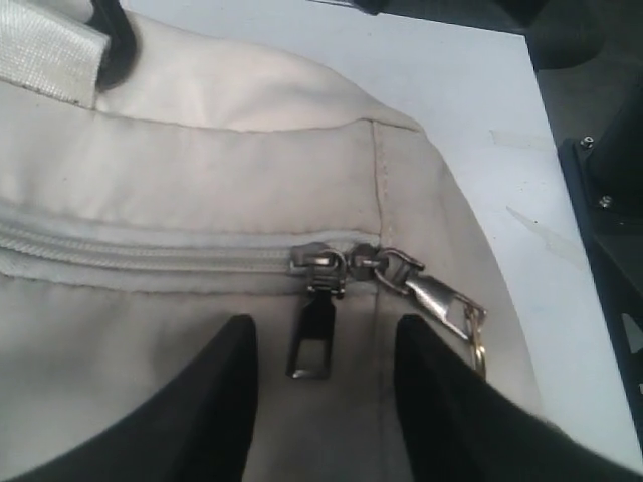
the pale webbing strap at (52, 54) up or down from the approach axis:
up
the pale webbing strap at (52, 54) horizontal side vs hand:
left
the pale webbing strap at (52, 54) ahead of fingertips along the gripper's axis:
31 mm
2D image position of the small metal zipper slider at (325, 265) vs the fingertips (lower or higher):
higher
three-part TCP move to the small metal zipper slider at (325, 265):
1 mm left, 18 mm up, 9 mm forward
